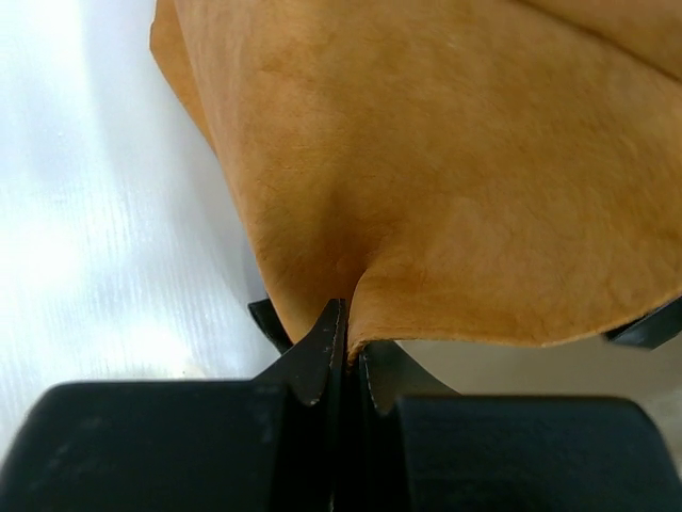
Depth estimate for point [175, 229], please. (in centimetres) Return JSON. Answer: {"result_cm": 26.7}
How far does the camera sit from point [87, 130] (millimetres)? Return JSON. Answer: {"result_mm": 239}
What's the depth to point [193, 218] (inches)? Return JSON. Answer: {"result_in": 10.7}
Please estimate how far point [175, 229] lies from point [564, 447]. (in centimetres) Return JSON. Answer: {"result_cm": 27.1}
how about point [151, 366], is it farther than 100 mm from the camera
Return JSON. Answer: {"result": true}
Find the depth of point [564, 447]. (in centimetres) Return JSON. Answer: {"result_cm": 3.0}
